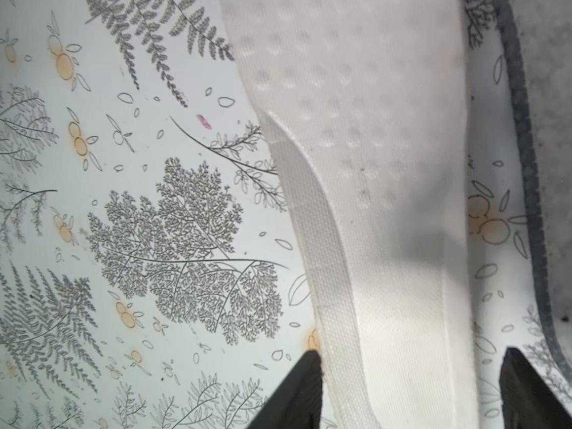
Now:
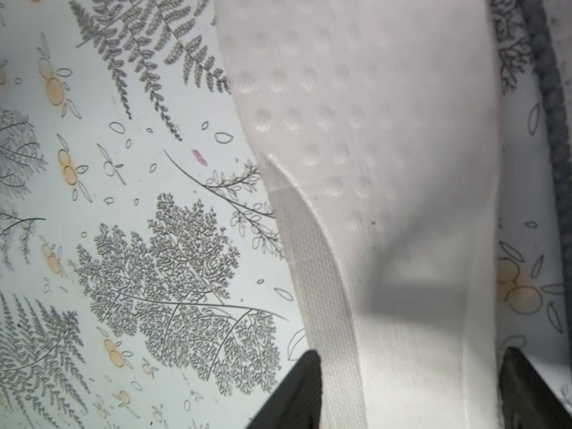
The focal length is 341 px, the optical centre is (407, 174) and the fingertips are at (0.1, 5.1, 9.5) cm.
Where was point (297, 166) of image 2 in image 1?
[294, 121]
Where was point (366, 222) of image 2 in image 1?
[356, 169]
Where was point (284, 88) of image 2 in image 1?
[281, 51]
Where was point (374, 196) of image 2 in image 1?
[362, 145]
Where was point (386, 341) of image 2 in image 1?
[376, 276]
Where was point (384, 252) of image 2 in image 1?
[372, 196]
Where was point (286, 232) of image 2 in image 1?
[286, 182]
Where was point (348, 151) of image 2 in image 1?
[339, 106]
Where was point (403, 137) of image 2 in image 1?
[386, 89]
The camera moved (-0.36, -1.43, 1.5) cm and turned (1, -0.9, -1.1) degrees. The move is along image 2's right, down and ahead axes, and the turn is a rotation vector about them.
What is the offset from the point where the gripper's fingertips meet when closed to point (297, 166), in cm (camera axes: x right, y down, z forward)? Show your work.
Match in image 1: (294, 121)
Lens distortion: small
With the camera's turn undone = (294, 121) rotated by (-1, 0.9, 1.1) degrees = (301, 125)
Disparity in y = 125 − 166 = -41 px
Pixels from centre = 125 − 174 = -49 px
Depth = (focal length × move down − pixels from centre × move ahead) / disparity = (341 × (-1.43) − (-49) × 1.5) / (-41) = (-487.63 − (-73.5)) / (-41) = -414.13 / (-41) = 10.1 cm
Right of the camera = (x − centre x) × depth / focal length = (297 − 407) × 10.1 / 341 = -3.3 cm
Down from the camera = (y − centre y) × depth / focal length = (166 − 174) × 10.1 / 341 = -0.2 cm
From the fingertips = (right, down, depth) − fingertips = (-3.3, -0.2, 10.1) − (0.1, 5.1, 9.5) = (-3.4, -5.3, 0.6) cm
Between the fingers? no
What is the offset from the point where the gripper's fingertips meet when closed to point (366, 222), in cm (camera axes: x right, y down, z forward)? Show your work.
Match in image 1: (356, 169)
Lens distortion: small
With the camera's turn undone = (356, 169) rotated by (-1, 0.9, 1.1) degrees = (362, 174)
Disparity in y = 174 − 222 = -48 px
Pixels from centre = 174 − 174 = 0 px
Depth = (focal length × move down − pixels from centre × move ahead) / disparity = (341 × (-1.43) − 0 × 1.5) / (-48) = (-487.63 − 0) / (-48) = -487.63 / (-48) = 10.2 cm
Right of the camera = (x − centre x) × depth / focal length = (366 − 407) × 10.2 / 341 = -1.2 cm
Down from the camera = (y − centre y) × depth / focal length = (222 − 174) × 10.2 / 341 = 1.4 cm
From the fingertips = (right, down, depth) − fingertips = (-1.2, 1.4, 10.2) − (0.1, 5.1, 9.5) = (-1.3, -3.7, 0.7) cm
Between the fingers? no
